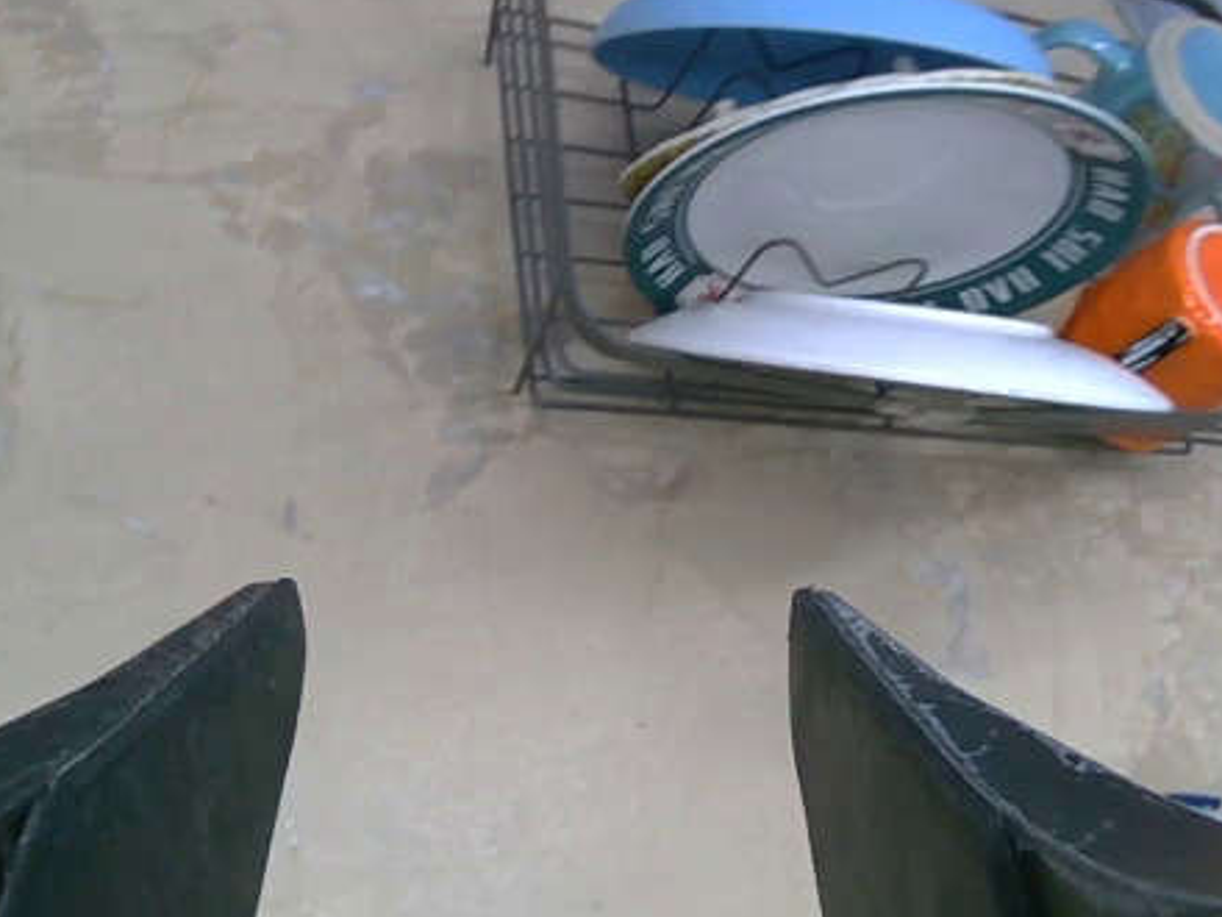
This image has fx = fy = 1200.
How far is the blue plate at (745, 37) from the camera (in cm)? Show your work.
Real size ≈ 16.9 cm
Edge pixels: (595, 37), (1031, 37)
Size in the image = 1031 - 595 = 436 px
Distance from the camera = focal length × real size / size in the image = 1200 × 16.9 / 436 = 46.5 cm
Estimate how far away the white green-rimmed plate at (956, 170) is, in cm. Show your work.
Real size ≈ 18.9 cm
Edge pixels: (643, 190), (1145, 194)
Size in the image = √((1145 - 643)² + (194 - 190)²) = 502 px
Distance from the camera = focal length × real size / size in the image = 1200 × 18.9 / 502 = 45.2 cm
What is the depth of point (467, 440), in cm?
48.6
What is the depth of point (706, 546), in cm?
50.9
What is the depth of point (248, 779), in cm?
12.4
